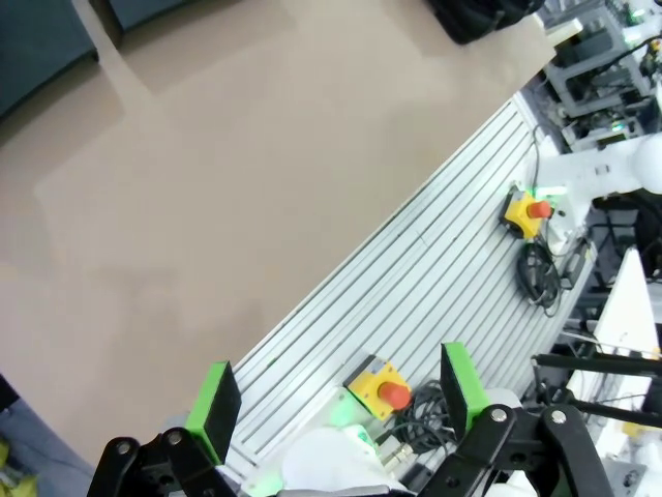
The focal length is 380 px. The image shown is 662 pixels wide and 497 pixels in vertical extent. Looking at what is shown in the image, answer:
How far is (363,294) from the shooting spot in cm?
62.6

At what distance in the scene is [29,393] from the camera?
293mm

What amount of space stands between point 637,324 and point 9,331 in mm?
1522

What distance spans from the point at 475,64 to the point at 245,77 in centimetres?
42.0

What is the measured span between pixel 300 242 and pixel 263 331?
0.11 meters

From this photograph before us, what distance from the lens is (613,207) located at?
2.18 meters

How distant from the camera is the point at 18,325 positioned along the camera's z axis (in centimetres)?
29.4

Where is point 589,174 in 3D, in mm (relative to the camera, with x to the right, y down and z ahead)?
(568, -178, 687)

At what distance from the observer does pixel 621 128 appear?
2020mm

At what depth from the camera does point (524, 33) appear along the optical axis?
673mm

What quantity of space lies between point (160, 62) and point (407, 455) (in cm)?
73.3

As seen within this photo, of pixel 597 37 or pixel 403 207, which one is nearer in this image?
pixel 403 207

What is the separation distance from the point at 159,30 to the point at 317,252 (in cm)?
33.6

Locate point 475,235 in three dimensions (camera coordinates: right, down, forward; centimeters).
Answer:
(29.5, -4.0, 74.2)

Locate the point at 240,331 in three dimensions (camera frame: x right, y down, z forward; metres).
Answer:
(-0.101, 0.085, 0.401)

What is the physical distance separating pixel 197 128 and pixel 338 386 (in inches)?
17.69

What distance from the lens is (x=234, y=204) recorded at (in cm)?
40.3

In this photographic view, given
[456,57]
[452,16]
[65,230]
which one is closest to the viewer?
[65,230]

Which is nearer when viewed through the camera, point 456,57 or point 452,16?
point 452,16

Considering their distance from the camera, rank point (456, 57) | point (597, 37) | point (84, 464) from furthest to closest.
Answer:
1. point (597, 37)
2. point (84, 464)
3. point (456, 57)

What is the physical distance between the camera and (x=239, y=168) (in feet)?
1.33

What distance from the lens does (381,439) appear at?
61.4 centimetres

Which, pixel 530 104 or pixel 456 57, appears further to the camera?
pixel 530 104
